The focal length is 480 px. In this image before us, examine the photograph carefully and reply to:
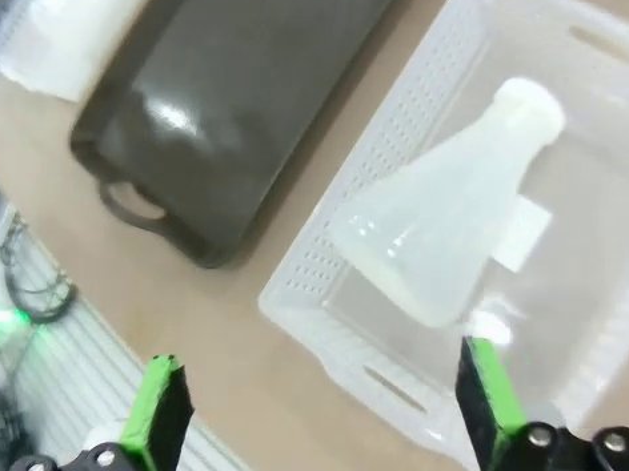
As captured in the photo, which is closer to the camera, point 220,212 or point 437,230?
point 437,230

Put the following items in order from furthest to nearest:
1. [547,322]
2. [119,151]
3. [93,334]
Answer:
[93,334], [119,151], [547,322]

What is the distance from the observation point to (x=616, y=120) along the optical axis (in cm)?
31.1

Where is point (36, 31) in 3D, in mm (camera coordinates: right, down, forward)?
(-424, -316, 608)

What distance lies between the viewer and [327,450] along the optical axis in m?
0.36

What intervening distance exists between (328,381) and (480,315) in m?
0.13

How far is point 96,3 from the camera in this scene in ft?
1.61

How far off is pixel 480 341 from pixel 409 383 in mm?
214

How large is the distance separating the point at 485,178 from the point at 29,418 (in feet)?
2.73

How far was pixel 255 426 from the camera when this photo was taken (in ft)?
1.28

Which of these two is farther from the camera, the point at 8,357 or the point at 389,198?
the point at 8,357

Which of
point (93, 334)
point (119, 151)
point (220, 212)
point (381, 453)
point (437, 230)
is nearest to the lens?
point (437, 230)

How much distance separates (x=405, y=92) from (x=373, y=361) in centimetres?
18.7

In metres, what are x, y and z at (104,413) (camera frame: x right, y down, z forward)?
(-0.314, 0.264, 0.642)

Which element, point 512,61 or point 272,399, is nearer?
point 512,61

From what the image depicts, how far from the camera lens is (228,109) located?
0.45m

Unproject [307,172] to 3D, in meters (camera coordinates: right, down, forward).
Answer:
(-0.006, -0.054, 0.408)

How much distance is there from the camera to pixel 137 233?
0.48m

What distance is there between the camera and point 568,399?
28.7 cm

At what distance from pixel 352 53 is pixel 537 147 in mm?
169

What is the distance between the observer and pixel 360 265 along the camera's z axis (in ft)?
0.96

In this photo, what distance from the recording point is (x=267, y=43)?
446mm

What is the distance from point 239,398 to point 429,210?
9.34 inches
